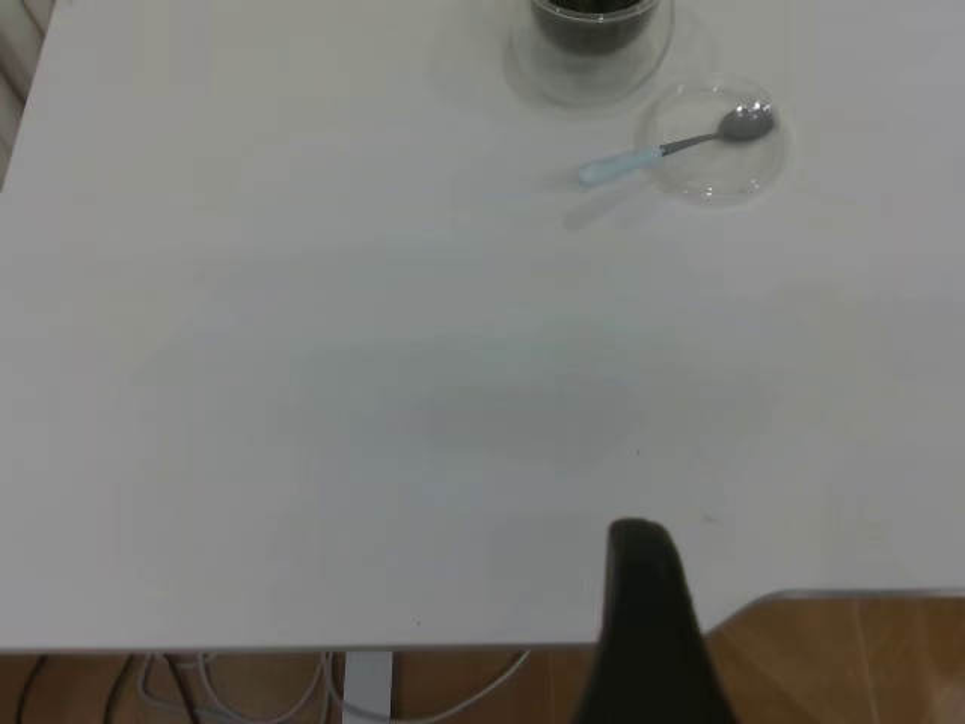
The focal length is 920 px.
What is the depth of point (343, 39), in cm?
62.6
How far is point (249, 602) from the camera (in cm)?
47.0
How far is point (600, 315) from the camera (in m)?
0.53
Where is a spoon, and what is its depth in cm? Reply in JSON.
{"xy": [745, 124], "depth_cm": 57.8}
